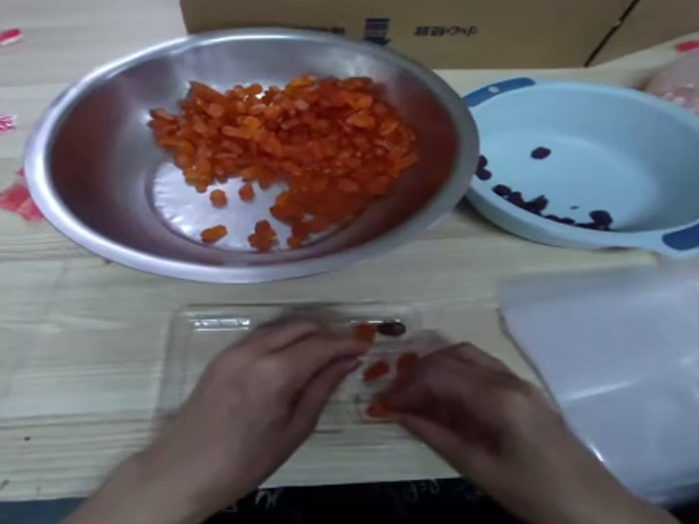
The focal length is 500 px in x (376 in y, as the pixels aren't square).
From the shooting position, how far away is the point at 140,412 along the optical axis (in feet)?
1.231

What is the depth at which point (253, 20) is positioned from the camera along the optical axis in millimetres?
483

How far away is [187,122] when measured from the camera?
0.483 m

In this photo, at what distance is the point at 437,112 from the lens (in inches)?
16.83

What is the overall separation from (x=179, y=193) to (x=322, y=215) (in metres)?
0.144

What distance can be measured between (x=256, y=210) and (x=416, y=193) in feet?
0.499

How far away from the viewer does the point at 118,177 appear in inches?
16.98

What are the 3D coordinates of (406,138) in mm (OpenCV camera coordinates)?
(53, -156, 465)

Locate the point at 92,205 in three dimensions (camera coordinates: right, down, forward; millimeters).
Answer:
(-227, -64, 409)

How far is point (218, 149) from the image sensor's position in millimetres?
477

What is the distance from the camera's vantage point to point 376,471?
1.285 ft

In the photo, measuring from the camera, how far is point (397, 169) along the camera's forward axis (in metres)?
0.466

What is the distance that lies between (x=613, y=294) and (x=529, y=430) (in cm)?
22.3

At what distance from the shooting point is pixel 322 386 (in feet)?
1.024

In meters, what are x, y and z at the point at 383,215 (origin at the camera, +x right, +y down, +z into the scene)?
(0.028, -0.056, 0.447)

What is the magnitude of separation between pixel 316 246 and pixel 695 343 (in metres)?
0.325

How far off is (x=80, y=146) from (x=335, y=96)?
0.830 feet
